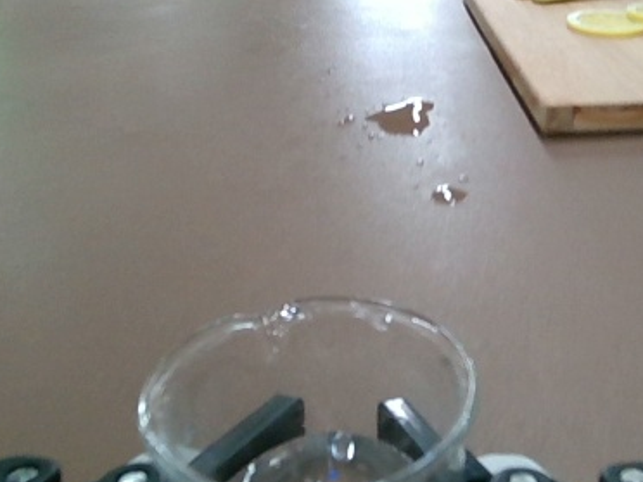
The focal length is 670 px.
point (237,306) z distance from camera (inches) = 9.6
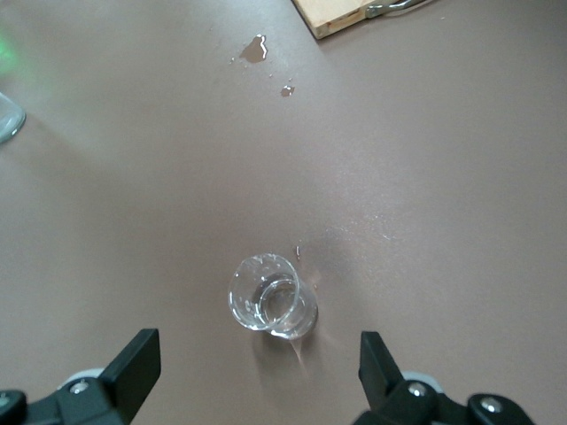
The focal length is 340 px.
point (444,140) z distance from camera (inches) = 11.5
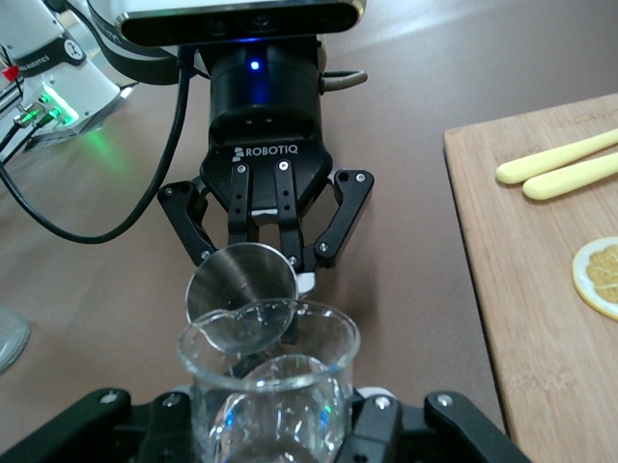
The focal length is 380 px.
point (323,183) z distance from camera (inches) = 9.3
